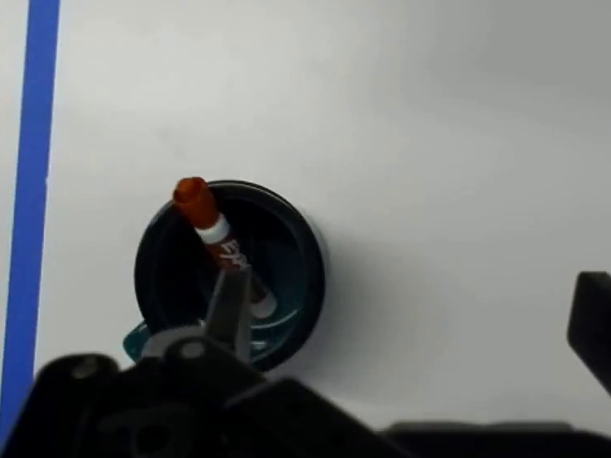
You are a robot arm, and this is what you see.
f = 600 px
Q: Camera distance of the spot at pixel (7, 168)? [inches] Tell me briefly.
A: The depth is 16.7 inches.
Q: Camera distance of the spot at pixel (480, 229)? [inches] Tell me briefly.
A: The depth is 15.3 inches.
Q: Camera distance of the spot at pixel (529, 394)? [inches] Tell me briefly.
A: The depth is 15.1 inches.
